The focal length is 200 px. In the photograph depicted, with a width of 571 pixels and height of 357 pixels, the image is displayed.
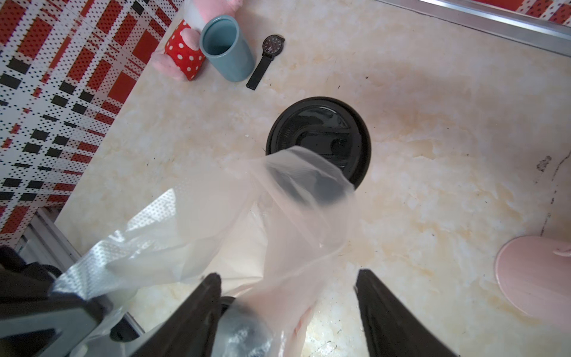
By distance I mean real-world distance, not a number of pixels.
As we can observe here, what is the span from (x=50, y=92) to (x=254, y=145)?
0.441m

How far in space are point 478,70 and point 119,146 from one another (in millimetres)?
699

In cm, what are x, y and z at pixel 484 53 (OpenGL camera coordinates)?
(30.3, 17.5, -30.6)

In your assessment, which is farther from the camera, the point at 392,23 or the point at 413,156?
the point at 392,23

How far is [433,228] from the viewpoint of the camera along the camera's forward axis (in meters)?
0.287

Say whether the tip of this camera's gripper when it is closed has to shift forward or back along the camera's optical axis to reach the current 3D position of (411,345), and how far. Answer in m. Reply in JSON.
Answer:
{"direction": "back", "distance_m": 0.034}

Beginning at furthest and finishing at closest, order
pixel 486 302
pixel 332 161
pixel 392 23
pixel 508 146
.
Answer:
pixel 392 23 > pixel 508 146 > pixel 486 302 > pixel 332 161

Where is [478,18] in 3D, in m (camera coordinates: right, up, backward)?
(0.310, 0.239, -0.324)

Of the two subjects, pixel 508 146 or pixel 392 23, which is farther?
pixel 392 23

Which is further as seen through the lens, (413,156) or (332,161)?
(413,156)

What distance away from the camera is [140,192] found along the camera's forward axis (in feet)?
1.382

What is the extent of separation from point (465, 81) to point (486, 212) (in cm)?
18.5

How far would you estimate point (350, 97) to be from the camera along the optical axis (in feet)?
1.136

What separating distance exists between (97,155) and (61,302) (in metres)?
0.504

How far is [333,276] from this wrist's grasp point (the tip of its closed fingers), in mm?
244

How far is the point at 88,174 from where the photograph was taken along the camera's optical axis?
0.464 metres

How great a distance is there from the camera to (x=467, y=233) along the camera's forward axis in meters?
0.277

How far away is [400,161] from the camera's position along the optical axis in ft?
1.022

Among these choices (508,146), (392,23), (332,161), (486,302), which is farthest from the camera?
(392,23)

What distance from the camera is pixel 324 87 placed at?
360mm

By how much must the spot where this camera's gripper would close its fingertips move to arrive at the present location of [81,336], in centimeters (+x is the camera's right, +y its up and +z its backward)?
(-11.1, -2.9, -1.1)

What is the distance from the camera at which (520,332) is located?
0.248m

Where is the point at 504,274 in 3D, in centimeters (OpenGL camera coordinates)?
(27.6, -11.8, -25.4)

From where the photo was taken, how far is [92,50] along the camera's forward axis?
434 mm

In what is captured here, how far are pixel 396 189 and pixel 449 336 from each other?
7.51 inches

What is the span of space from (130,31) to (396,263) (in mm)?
715

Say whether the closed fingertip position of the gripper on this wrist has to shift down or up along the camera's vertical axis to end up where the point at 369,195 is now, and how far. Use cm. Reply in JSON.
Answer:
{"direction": "up", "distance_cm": 2.2}
